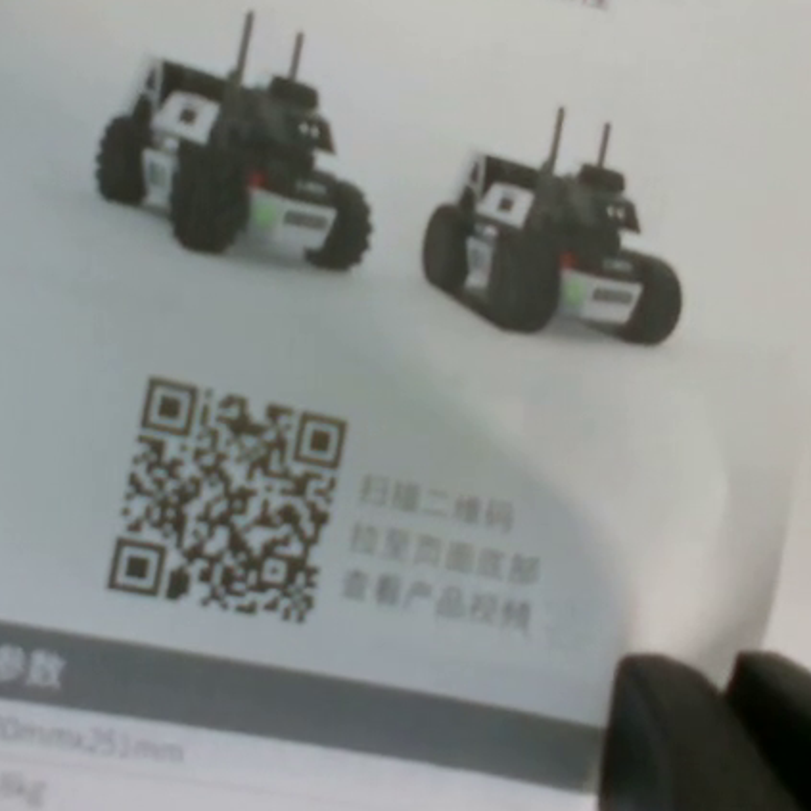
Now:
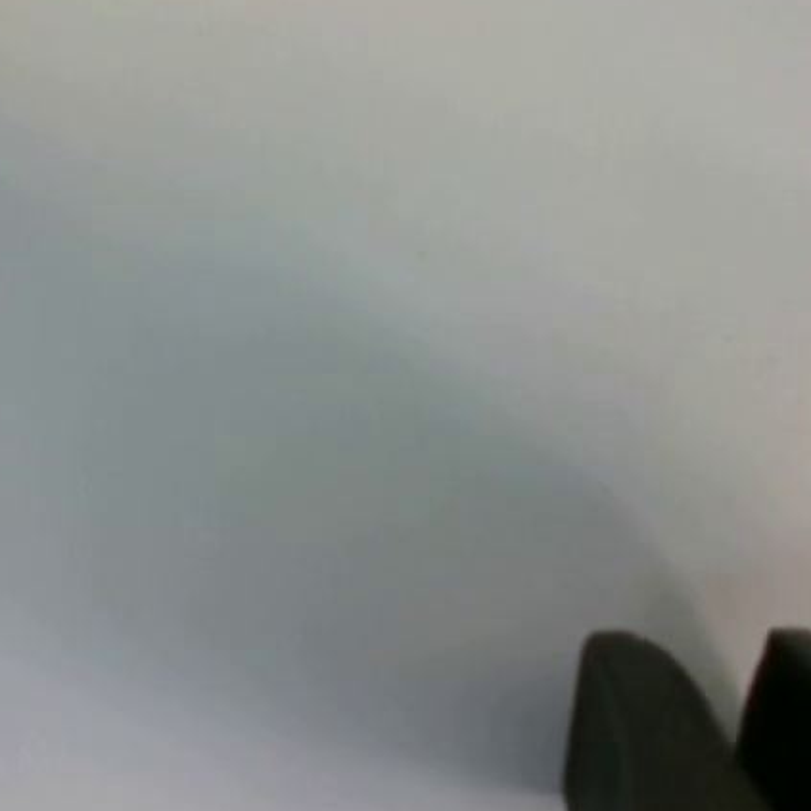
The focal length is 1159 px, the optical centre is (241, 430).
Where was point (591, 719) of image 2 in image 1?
on the gripper
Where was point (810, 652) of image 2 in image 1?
on the gripper
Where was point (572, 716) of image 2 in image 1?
on the gripper
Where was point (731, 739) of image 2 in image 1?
on the gripper
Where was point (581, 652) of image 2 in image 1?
on the gripper
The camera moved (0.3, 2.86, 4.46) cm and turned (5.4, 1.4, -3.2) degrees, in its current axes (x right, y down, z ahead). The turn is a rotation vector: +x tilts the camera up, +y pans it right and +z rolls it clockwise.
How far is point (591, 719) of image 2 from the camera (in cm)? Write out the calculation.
In image 1: it moves with the camera, so can't triangulate
Estimated depth ≈ 10.8 cm
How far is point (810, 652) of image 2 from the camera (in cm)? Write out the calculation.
In image 1: it moves with the camera, so can't triangulate
Estimated depth ≈ 11.2 cm
